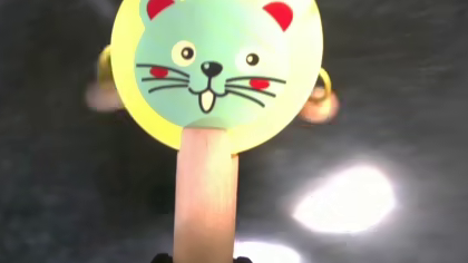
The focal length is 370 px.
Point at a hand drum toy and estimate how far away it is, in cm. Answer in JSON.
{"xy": [212, 54], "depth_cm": 8.7}
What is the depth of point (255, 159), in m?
0.187
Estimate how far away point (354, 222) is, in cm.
18.5
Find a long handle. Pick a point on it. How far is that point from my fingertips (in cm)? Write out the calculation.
Where the fingertips would meet: pixel (203, 262), depth ≈ 9.9 cm
Long handle: pixel (207, 165), depth ≈ 8.8 cm
Ahead = object depth - fingertip depth = 8.8 - 9.9 = -1.1 cm
Right of the fingertips ≈ 0.1 cm
Down from the fingertips ≈ -2.7 cm
Straight-line distance = sqrt(ahead^2 + right^2 + down^2) = sqrt((-1.1)^2 + 0.1^2 + (-2.7)^2) = 2.9 cm
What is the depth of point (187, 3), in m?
0.088
